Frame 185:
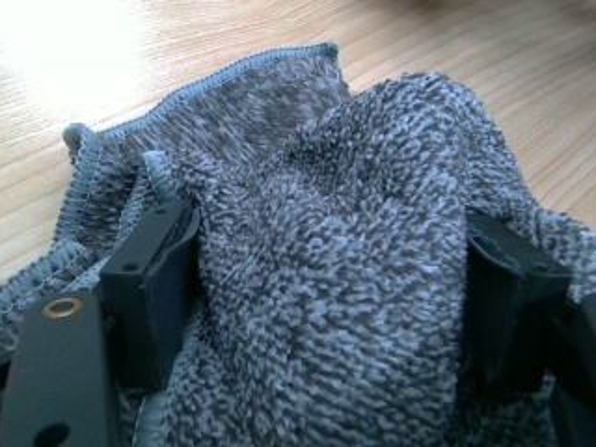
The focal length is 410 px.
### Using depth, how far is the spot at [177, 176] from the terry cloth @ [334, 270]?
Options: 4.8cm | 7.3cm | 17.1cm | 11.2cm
4.8cm

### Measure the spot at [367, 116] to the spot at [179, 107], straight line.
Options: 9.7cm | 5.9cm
5.9cm

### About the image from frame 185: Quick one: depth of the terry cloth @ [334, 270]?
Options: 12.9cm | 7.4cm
7.4cm

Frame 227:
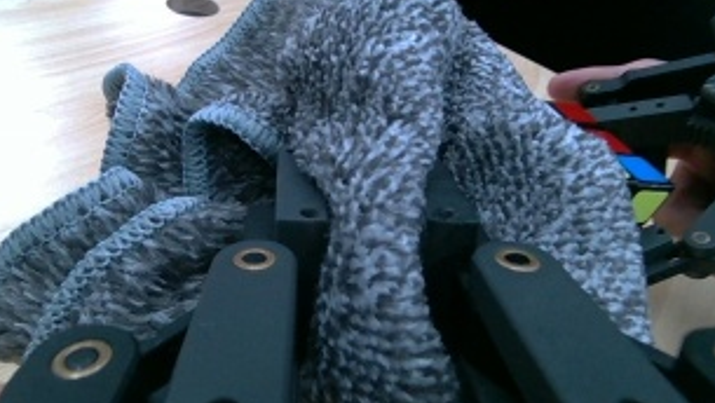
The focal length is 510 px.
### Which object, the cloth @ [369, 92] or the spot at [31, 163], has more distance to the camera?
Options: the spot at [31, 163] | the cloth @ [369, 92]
the spot at [31, 163]

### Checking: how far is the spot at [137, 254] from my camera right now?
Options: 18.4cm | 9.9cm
9.9cm

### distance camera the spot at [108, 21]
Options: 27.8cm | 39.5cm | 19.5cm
39.5cm

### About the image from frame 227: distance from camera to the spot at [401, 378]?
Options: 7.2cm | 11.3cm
7.2cm

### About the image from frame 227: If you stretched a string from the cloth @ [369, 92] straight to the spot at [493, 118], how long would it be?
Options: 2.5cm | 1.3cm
2.5cm

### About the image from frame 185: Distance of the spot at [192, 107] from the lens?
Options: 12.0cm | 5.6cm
12.0cm

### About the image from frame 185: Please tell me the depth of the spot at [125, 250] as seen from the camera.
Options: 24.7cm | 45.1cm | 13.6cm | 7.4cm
7.4cm

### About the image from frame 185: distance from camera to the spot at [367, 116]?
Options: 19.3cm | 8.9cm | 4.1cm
8.9cm

